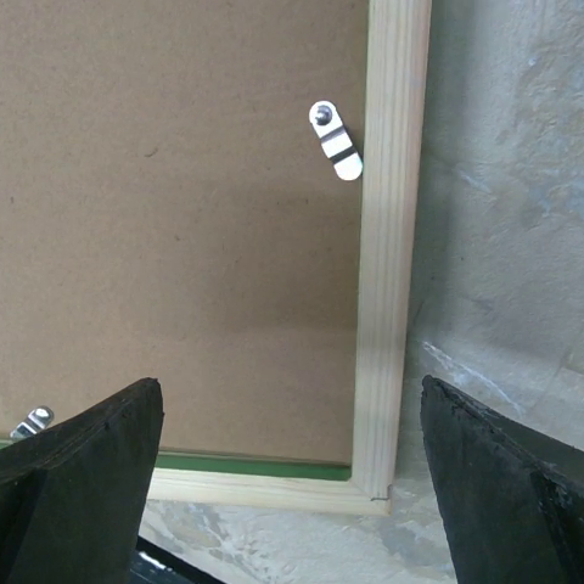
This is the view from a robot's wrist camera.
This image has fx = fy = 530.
Is the gripper currently to the right of the small metal clip at column 326, row 122, so that it must move left?
Answer:
No.
How far ahead of the fingertips is the small metal clip at column 326, row 122, measured along the gripper's pointing direction?
Answer:
Approx. 6.3 centimeters.
